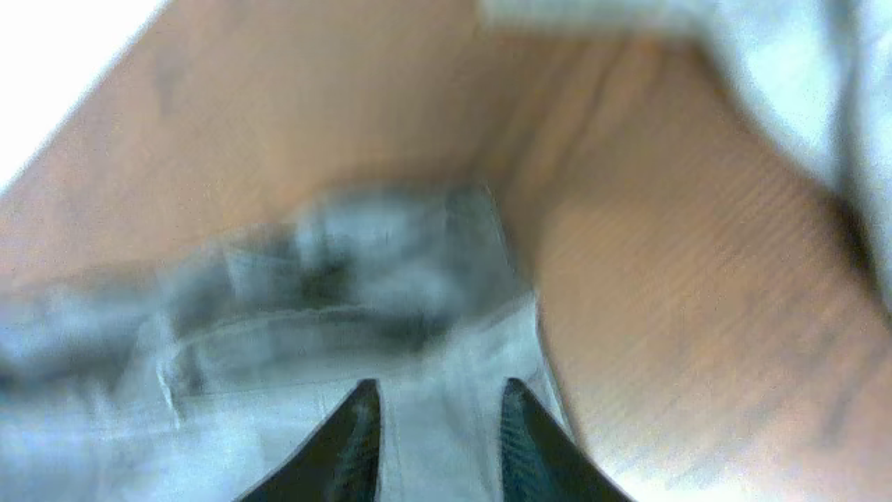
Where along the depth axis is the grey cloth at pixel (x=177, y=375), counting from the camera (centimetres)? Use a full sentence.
From the lens, the grey cloth at pixel (x=177, y=375) is about 32.1 cm away.

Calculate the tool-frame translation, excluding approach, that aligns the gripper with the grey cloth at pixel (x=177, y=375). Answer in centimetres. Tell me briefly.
Shift 19.0 cm to the left and 14.5 cm down.

